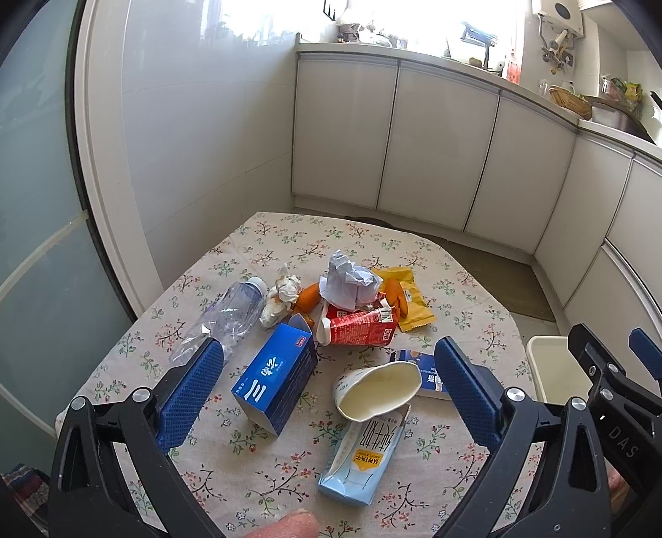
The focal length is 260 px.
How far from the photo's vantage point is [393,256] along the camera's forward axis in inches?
19.93

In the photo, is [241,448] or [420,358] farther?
[420,358]

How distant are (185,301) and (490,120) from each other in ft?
3.623

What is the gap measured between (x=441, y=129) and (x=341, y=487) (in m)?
1.059

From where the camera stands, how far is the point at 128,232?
0.973 ft

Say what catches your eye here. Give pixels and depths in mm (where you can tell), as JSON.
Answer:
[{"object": "crushed clear bottle", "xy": [224, 318]}, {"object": "crumpled tissue", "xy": [282, 298], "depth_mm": 340}, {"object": "light blue milk carton", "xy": [364, 461], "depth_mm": 195}, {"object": "table", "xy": [457, 297], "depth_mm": 436}, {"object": "squashed paper cup", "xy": [372, 390], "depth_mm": 222}, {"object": "red carton", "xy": [359, 328], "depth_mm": 277}]

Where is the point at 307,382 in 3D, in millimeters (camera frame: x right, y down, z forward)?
(-28, 133, 287)

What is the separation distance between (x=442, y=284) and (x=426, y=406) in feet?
0.829

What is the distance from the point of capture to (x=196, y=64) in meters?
0.400

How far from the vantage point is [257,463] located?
0.668ft

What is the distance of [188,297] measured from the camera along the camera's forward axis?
1.230ft

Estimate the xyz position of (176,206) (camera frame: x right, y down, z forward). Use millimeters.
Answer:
(-361, -147, 522)

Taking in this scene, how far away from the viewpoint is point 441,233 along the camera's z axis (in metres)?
1.098

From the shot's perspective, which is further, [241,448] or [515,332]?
[515,332]

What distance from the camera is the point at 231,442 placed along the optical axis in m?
0.216

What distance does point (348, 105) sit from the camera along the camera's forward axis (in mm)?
871

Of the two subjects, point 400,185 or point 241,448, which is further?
point 400,185

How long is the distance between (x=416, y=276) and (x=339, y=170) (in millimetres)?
735
